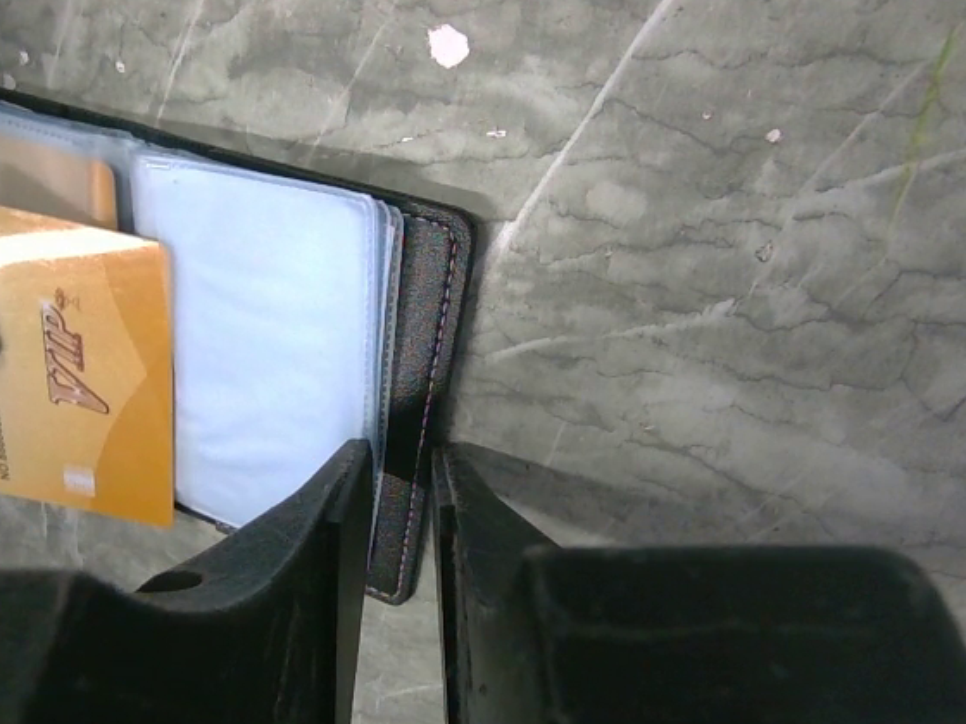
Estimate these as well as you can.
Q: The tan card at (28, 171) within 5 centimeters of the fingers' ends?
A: nope
